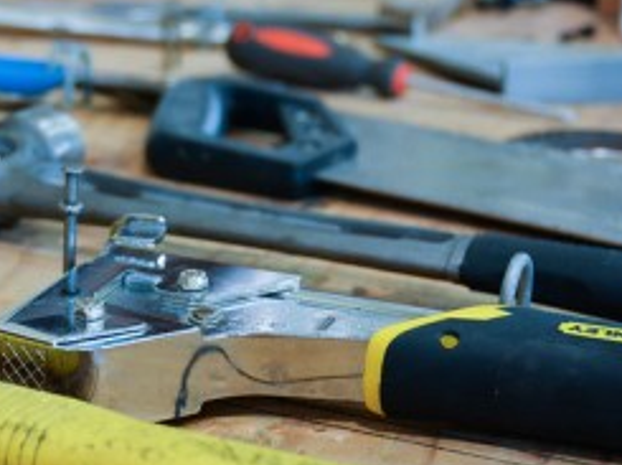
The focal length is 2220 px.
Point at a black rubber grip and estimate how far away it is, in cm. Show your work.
Position in the image: (232, 156)
Endpoints: (151, 128), (354, 146)
Apparent size = √((354 - 151)² + (146 - 128)²) = 204 px
True size ≈ 10.0 cm
Distance = focal length · true size / apparent size = 2220 · 10.0 / 204 = 108.8 cm
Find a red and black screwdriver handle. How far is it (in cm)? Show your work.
Position in the image: (313, 59)
Endpoints: (227, 41), (407, 82)
Apparent size = √((407 - 227)² + (82 - 41)²) = 185 px
True size ≈ 10.5 cm
Distance = focal length · true size / apparent size = 2220 · 10.5 / 185 = 126.0 cm
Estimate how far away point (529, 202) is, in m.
1.017
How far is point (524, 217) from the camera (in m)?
1.004
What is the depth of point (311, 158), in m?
1.056
